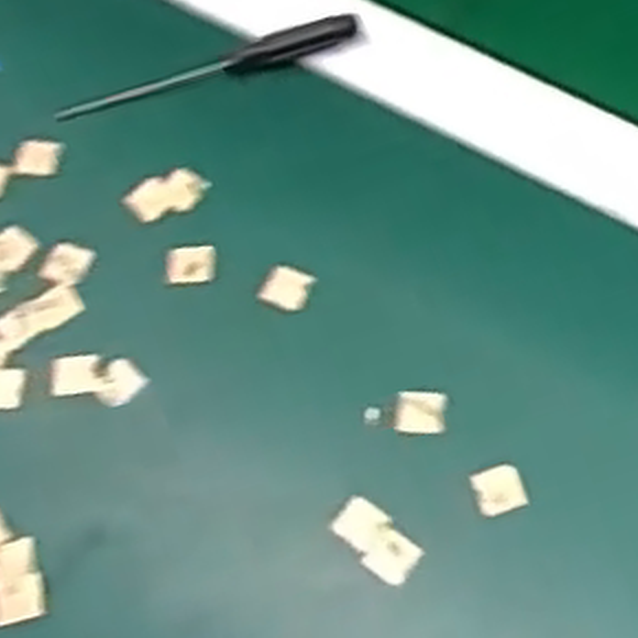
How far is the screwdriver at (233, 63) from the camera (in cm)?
55.3
